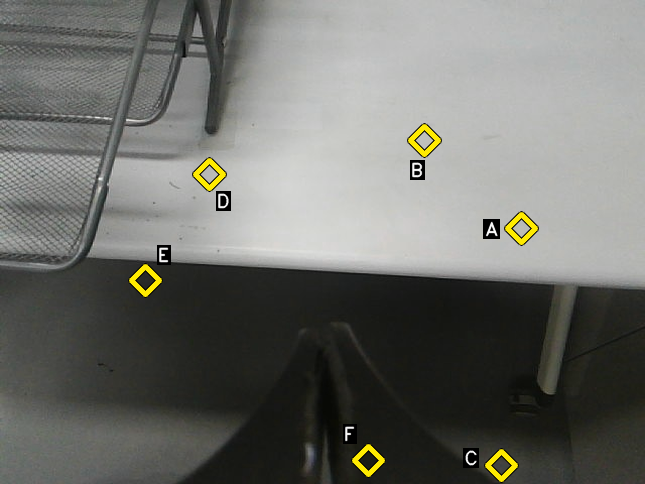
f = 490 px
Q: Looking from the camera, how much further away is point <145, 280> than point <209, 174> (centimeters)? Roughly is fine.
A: about 64 cm
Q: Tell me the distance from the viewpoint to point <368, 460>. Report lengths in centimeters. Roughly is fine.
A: about 6 cm
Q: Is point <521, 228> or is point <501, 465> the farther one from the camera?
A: point <501, 465>
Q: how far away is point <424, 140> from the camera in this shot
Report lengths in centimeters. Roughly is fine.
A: about 43 cm
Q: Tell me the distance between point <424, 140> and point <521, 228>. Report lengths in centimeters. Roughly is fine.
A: about 11 cm
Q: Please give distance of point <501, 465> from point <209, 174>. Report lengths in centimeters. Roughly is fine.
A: about 81 cm
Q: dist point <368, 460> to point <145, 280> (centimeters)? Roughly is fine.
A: about 106 cm
